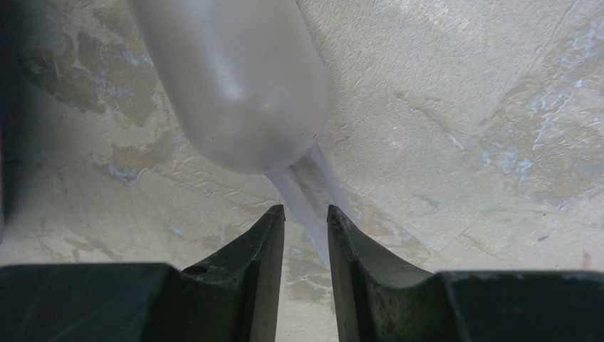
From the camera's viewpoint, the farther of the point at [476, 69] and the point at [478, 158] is the point at [478, 158].
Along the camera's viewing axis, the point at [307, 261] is 20.0 centimetres out.
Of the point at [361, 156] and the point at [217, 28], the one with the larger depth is the point at [361, 156].
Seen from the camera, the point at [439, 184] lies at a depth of 16.1 centimetres.
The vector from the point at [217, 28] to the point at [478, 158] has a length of 13.3 centimetres.
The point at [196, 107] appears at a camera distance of 13.9 centimetres.
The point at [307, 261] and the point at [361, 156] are 8.4 centimetres apart.
